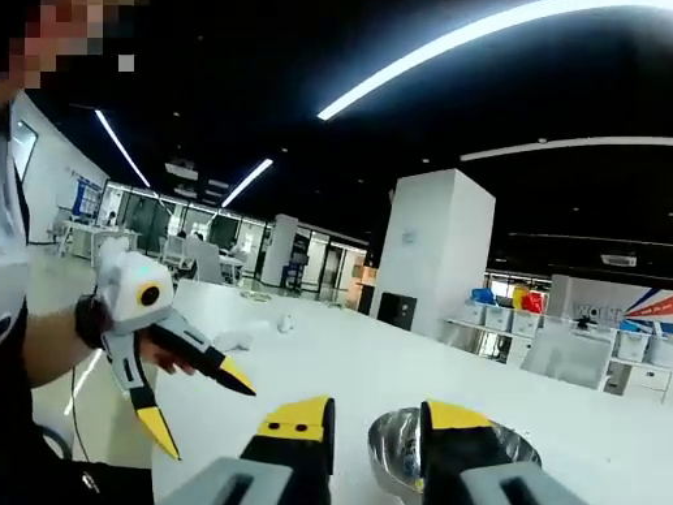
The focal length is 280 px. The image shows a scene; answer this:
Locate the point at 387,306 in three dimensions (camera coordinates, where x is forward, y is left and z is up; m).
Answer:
(3.056, -0.576, -0.618)

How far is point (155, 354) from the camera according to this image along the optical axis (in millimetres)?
267

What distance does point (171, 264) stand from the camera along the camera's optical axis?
15.425ft

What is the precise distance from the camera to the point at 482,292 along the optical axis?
254.8cm

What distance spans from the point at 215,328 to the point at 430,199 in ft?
9.985

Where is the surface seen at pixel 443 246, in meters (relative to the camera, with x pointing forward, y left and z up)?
(2.897, -1.184, 0.074)

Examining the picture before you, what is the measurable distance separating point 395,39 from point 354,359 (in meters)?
2.201

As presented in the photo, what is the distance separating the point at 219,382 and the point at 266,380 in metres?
0.273

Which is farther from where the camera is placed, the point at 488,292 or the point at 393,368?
the point at 488,292

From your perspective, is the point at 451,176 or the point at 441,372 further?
the point at 451,176

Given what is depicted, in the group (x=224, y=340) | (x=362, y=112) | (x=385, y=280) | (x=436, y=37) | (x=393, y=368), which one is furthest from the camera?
(x=385, y=280)

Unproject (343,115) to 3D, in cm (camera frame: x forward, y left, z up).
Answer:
(288.8, -3.4, 158.5)

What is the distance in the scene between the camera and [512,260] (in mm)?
5499

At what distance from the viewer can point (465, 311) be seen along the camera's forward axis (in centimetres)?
258.0

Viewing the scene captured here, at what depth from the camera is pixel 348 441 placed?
0.338 meters

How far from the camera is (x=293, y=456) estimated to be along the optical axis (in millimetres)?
60

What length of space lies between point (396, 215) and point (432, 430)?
12.318 feet

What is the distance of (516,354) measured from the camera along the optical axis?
1.881m

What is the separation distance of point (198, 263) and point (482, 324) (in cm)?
265.9

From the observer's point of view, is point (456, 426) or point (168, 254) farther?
point (168, 254)

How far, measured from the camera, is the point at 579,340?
2.856 feet

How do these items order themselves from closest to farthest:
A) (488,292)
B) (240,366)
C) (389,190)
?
1. (240,366)
2. (488,292)
3. (389,190)

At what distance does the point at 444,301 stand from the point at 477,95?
2.207 meters
